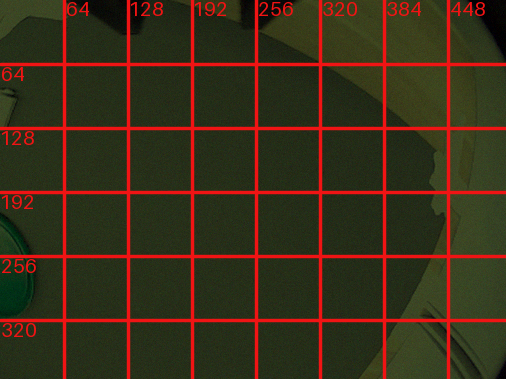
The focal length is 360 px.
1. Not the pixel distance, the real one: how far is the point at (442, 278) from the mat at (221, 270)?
~21.1 cm.
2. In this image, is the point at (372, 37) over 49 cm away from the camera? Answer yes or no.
No.
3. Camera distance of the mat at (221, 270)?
~21.5 cm.
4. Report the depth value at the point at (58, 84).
~17.6 cm.
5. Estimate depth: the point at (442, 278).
~25.3 cm.
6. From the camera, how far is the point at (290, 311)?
~23.0 cm.
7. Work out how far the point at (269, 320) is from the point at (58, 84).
~20.9 cm.
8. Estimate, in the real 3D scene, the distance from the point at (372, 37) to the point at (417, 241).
~16.3 cm.
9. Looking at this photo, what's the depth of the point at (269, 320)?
~22.8 cm.
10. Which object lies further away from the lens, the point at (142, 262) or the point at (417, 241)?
The point at (417, 241).
